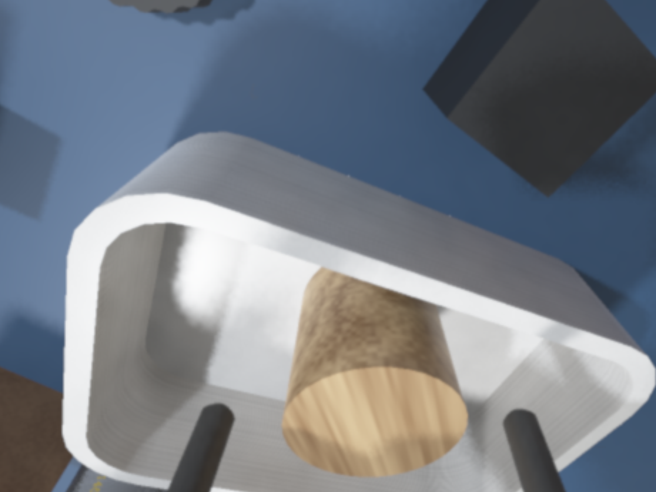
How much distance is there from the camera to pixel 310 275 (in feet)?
0.527

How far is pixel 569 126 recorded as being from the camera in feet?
0.291

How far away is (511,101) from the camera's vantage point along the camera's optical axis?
0.087 m

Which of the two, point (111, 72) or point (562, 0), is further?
point (111, 72)

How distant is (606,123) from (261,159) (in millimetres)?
96

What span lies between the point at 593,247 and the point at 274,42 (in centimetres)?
14.5

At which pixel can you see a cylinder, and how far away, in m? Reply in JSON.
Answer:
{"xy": [370, 381], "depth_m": 0.106}

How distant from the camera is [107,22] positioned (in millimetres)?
119

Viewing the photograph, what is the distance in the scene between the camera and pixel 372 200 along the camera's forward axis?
0.130 m

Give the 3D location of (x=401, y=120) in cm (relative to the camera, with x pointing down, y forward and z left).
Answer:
(-4.2, 12.7, -2.5)

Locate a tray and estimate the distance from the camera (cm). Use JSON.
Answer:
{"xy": [238, 317], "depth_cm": 17.5}

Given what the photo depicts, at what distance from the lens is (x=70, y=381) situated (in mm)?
129

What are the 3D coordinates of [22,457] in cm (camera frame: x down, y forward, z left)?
(9.4, 18.6, 13.5)

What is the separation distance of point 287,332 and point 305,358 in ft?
0.197

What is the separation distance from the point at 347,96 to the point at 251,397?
0.509ft

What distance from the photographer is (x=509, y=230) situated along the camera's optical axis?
0.147m

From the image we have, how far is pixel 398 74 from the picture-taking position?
0.394 ft

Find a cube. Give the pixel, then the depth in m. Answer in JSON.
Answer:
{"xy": [545, 82], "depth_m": 0.084}

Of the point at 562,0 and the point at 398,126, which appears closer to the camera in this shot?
the point at 562,0
